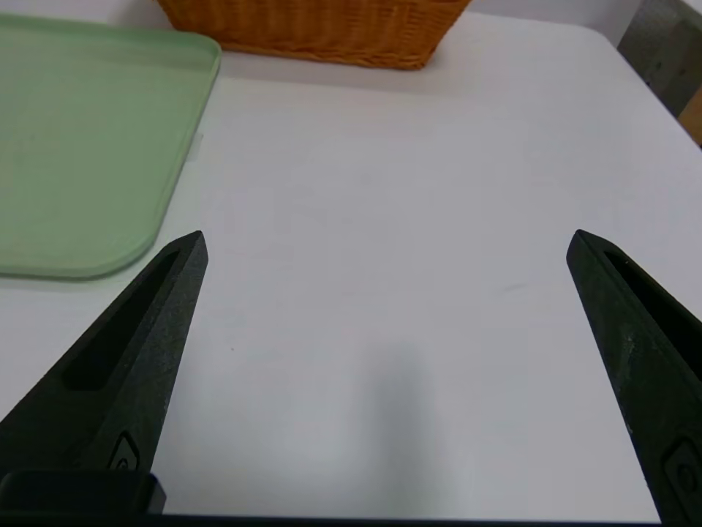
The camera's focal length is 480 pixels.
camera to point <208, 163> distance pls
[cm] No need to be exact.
31 centimetres

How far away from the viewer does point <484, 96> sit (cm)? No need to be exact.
42 centimetres

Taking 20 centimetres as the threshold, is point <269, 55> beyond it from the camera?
yep

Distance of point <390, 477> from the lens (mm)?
190 millimetres

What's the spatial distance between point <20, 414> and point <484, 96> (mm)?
420 millimetres

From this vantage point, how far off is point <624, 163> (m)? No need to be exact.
0.37 metres

